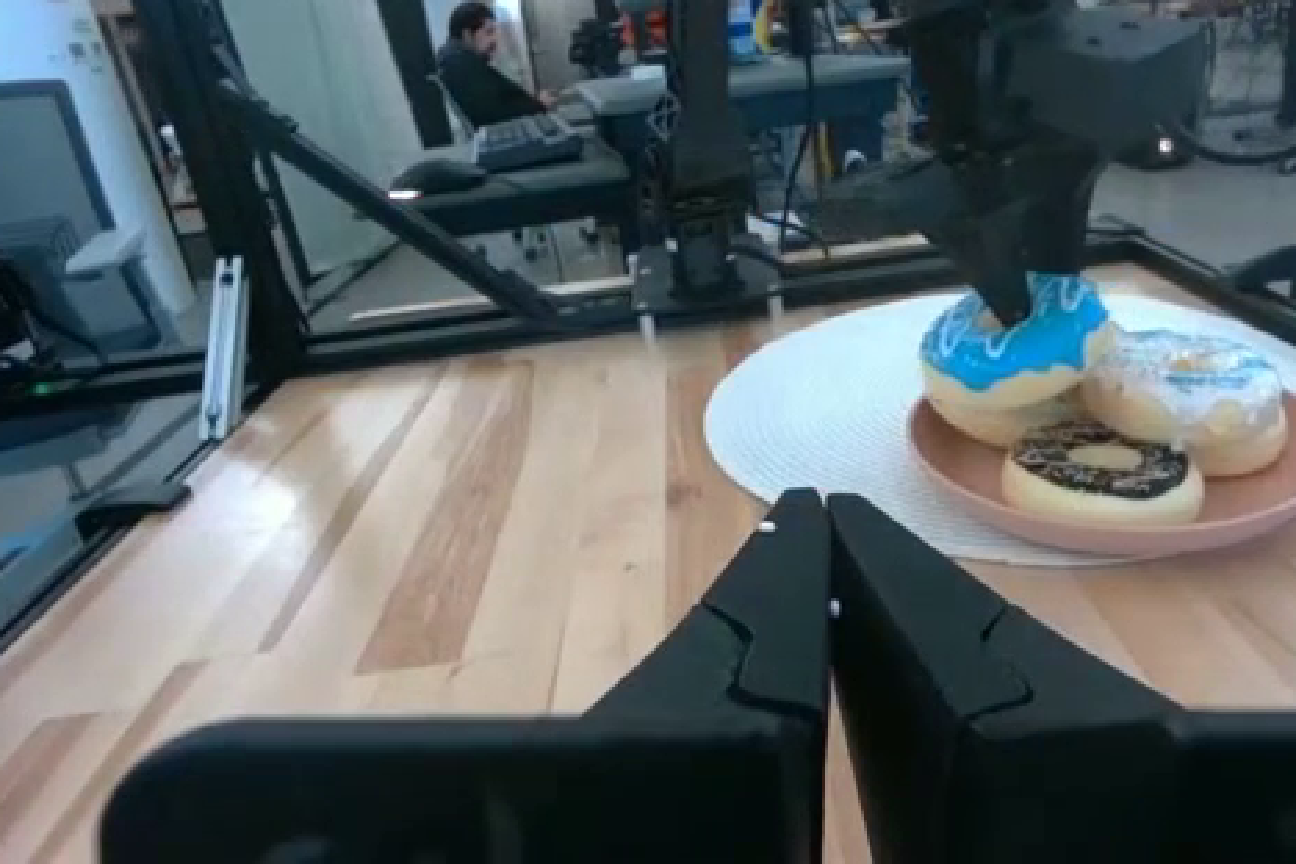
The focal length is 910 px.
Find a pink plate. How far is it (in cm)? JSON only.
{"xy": [1253, 502], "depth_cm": 38.8}
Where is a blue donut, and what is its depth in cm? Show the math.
Position in the image: (976, 353)
Edges: (922, 343), (1106, 321)
Span in pixels = √((1106 − 922)² + (343 − 321)²) = 185 px
Physical span ≈ 8.9 cm
Depth = focal length × physical span / span in pixels = 910 × 8.9 / 185 = 43.8 cm
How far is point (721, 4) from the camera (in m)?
0.63
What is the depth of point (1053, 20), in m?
0.34
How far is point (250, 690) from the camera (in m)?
0.38
